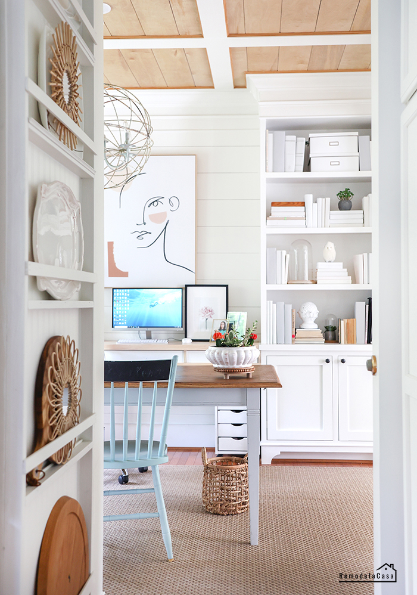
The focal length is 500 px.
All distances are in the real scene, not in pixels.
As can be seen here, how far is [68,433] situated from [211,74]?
3.24 m

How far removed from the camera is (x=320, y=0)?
2.77 metres

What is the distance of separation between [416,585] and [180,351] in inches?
96.1

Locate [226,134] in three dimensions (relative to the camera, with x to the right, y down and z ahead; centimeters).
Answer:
(14, -134, 414)

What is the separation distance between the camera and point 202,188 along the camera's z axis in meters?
4.16

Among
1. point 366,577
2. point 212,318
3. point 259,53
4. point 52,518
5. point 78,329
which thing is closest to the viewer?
point 52,518

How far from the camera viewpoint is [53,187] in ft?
4.00

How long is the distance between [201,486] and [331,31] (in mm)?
2930

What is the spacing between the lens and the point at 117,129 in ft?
14.3

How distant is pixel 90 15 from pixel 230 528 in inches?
89.3

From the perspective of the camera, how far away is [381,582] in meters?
1.61

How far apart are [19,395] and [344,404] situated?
9.71 feet

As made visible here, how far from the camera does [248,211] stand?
4.13 metres

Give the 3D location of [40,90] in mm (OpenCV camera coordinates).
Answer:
(-359, -442, 1073)

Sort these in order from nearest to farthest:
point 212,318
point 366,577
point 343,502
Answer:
point 366,577 → point 343,502 → point 212,318

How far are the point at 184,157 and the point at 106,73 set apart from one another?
2.80ft

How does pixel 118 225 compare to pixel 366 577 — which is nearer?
pixel 366 577

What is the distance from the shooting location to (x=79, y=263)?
1.39 m

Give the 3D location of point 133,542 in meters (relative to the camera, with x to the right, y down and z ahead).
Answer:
(-0.35, 1.16, 2.38)

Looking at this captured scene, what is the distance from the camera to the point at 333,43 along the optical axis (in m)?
3.21

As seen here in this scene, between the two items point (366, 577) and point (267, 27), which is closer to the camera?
point (366, 577)

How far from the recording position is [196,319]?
13.1 feet
